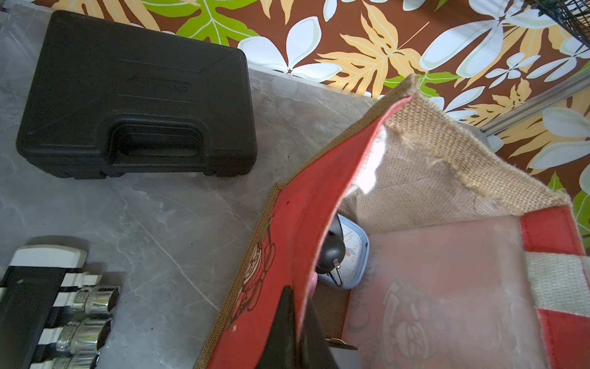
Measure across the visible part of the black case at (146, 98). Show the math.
Real size ≈ 18.6 cm
Edges: (131, 171), (161, 32)
Size in the image = √((161 − 131)² + (171 − 32)²) = 142 px
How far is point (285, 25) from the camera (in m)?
0.381
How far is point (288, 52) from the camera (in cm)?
43.0
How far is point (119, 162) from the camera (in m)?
0.235
